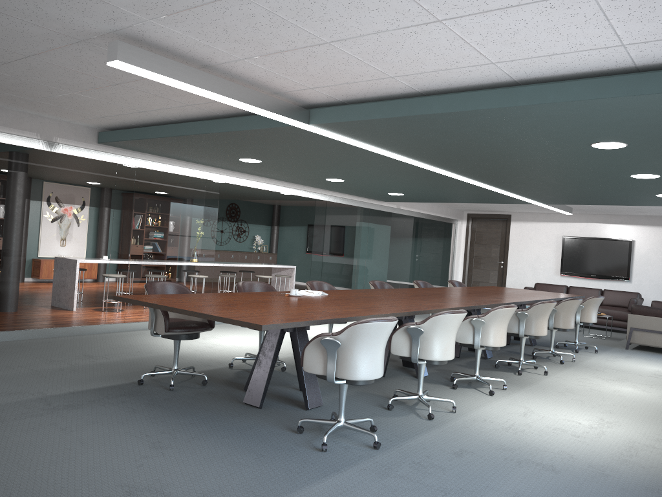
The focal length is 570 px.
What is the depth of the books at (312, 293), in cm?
505.1
